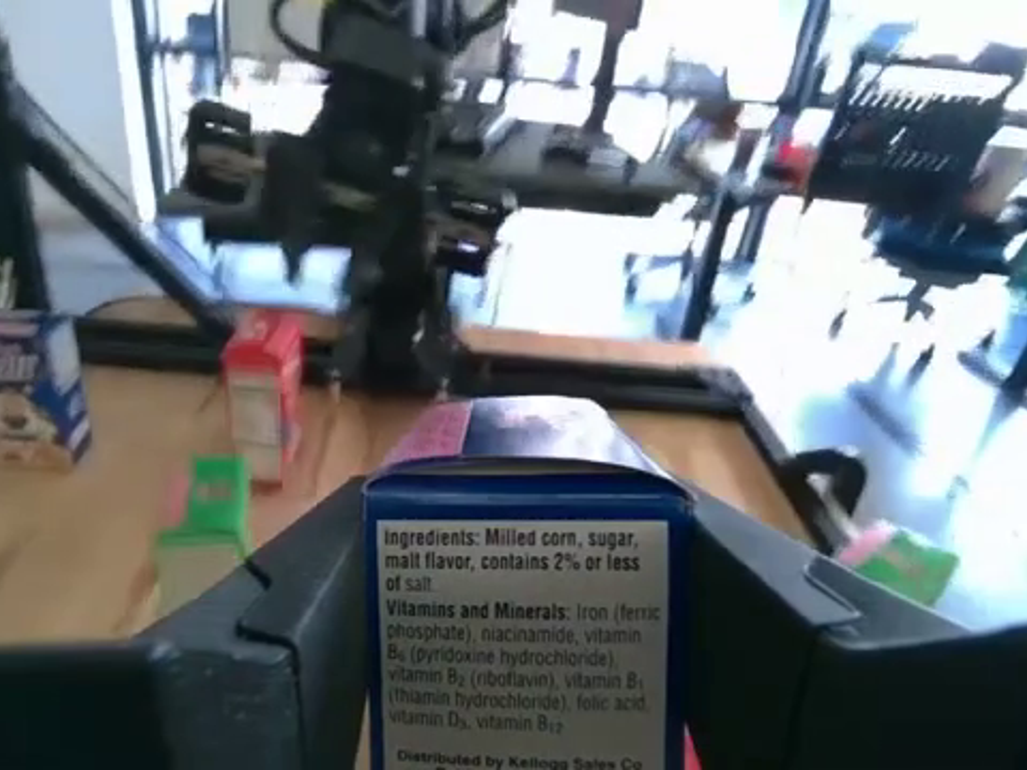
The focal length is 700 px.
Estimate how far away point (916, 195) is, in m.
2.180
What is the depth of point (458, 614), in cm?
8.4
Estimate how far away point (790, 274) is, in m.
3.477
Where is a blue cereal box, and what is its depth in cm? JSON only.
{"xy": [529, 520], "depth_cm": 8.3}
